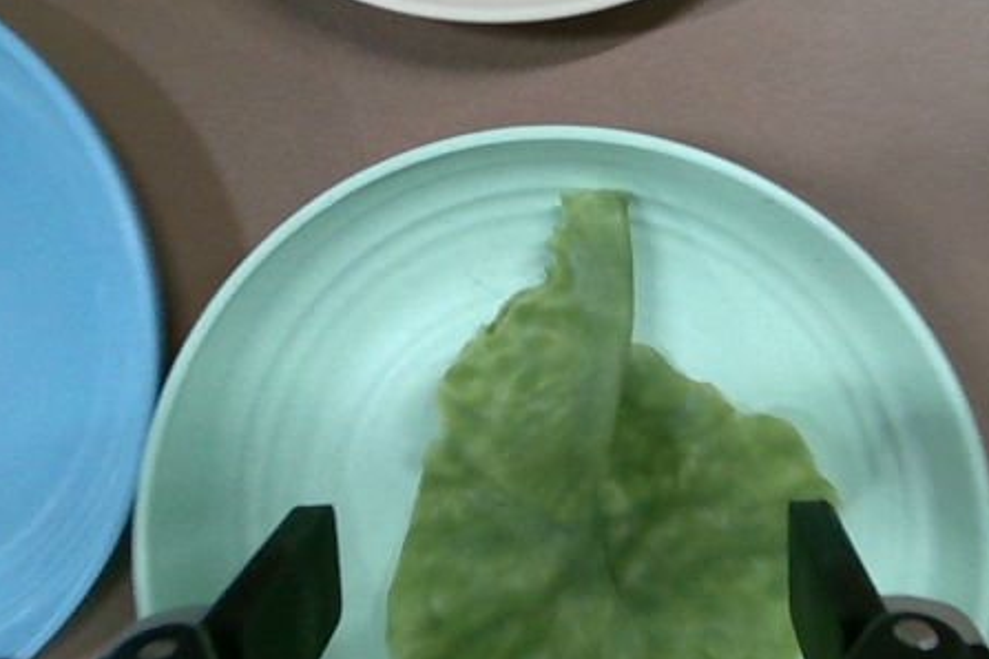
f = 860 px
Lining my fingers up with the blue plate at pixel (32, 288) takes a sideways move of 13.7 centimetres left.
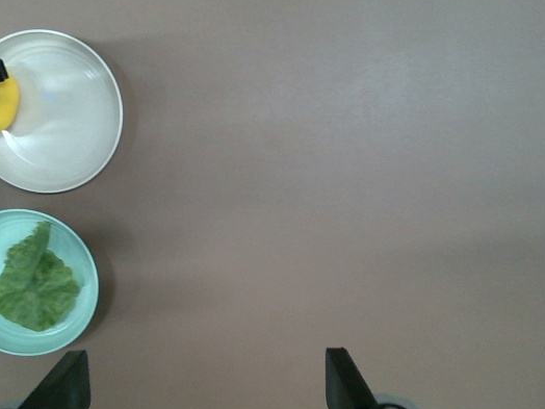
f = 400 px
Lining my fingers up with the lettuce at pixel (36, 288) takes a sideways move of 24.6 centimetres left.
